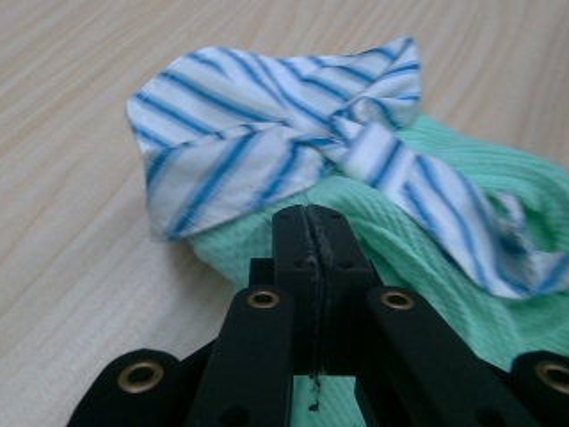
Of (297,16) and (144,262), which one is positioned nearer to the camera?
(144,262)

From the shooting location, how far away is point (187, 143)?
0.11 meters

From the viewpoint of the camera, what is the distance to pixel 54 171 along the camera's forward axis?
0.486ft

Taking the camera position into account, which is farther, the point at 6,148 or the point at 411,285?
the point at 6,148

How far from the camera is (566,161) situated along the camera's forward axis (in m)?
0.18

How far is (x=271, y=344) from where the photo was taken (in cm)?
6.0

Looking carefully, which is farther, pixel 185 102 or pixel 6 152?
pixel 6 152

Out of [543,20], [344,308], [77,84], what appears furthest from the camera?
[543,20]

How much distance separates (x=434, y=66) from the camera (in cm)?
20.2

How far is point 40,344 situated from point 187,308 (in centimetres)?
4.7

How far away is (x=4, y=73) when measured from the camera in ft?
0.55

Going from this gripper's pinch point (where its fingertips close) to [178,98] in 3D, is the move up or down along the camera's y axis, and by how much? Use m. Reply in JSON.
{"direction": "up", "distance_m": 0.042}

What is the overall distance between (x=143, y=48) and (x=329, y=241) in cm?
15.4

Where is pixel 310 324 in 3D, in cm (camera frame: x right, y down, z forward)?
(0.5, 2.2, 7.8)

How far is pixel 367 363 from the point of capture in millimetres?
73

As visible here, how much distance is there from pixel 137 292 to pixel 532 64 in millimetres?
227

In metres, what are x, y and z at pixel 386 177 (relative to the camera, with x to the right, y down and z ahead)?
(0.029, -0.010, 0.112)

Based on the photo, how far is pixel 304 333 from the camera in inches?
3.06

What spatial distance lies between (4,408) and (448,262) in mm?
134

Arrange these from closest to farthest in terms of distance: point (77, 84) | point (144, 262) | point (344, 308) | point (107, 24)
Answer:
point (344, 308), point (144, 262), point (77, 84), point (107, 24)

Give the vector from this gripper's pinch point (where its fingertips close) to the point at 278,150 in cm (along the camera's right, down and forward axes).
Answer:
(-0.8, -2.5, 0.0)

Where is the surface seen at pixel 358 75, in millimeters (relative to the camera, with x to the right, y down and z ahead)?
(29, -54, 151)

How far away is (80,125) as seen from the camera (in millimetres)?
160

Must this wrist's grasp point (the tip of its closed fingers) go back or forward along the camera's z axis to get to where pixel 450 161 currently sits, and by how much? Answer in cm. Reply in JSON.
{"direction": "forward", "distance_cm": 3.1}

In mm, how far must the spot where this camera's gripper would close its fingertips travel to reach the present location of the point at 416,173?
38

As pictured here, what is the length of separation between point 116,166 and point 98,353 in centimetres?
7.2

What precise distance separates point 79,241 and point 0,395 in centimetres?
5.2
